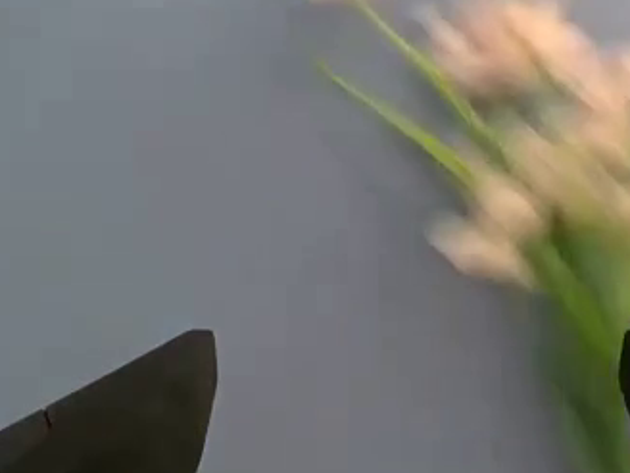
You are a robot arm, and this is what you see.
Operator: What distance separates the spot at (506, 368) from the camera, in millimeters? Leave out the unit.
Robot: 207
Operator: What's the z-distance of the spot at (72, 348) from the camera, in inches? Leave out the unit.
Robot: 8.1
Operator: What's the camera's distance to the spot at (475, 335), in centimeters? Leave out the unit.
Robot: 21.0
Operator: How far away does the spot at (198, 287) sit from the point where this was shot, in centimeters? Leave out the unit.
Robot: 21.2
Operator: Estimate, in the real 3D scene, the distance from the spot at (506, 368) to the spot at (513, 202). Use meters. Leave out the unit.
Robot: 0.057
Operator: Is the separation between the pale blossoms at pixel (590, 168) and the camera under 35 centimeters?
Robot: Yes.
